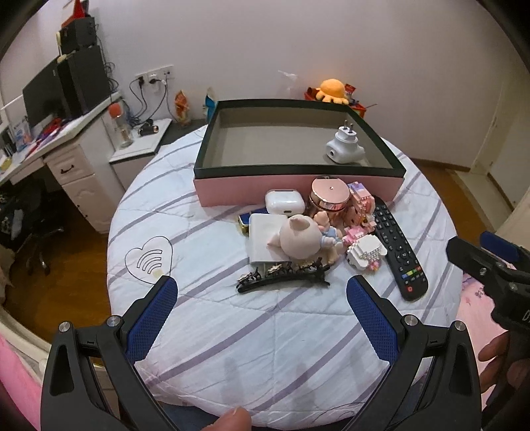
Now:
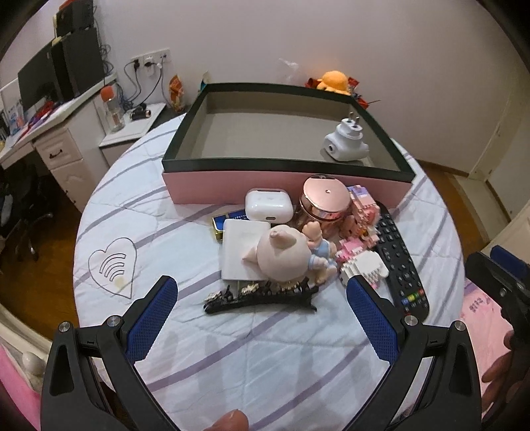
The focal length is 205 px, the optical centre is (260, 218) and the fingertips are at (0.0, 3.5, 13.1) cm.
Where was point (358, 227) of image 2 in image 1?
[358, 215]
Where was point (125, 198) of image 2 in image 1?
[155, 204]
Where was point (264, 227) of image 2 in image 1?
[283, 219]
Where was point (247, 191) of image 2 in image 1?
[266, 192]
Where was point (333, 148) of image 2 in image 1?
[334, 152]
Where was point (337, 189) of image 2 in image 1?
[338, 186]
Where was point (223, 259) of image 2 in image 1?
[250, 246]
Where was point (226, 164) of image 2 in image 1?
[246, 170]
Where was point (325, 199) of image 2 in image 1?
[329, 194]
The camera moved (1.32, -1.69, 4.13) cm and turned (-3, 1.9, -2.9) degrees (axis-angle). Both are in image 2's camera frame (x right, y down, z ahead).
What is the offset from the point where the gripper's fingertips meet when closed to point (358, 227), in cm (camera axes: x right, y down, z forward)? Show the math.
In image 1: (358, 215)
Lens distortion: small
Corrected for the turn = (358, 215) rotated by (3, -1.9, 2.9) degrees = (350, 209)
Parallax in y = 209 - 227 = -18 px
Pixels from centre = 209 - 218 = -9 px
Depth = (focal length · move down - pixels from centre · move ahead) / parallax = (205 · (-1.69) - (-9) · 4.13) / (-18) = (-346.45 - (-37.17)) / (-18) = -309.28 / (-18) = 17.2 cm
Right of the camera ≈ 9.0 cm
Down from the camera ≈ 0.8 cm
Offset = (right, down, depth) - fingertips = (9.0, 0.8, 17.2) - (0.0, 3.5, 13.1) = (9.0, -2.7, 4.1) cm
Between the fingers? no
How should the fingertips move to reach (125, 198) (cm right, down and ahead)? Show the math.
In image 1: (155, 204)
Lens distortion: too large to triangulate
Depth by eye ≈ 21.5 cm
Right of the camera ≈ -16.8 cm
Down from the camera ≈ -2.4 cm
Offset = (right, down, depth) - fingertips = (-16.8, -2.4, 21.5) - (0.0, 3.5, 13.1) = (-16.8, -5.9, 8.4) cm
Between the fingers? no
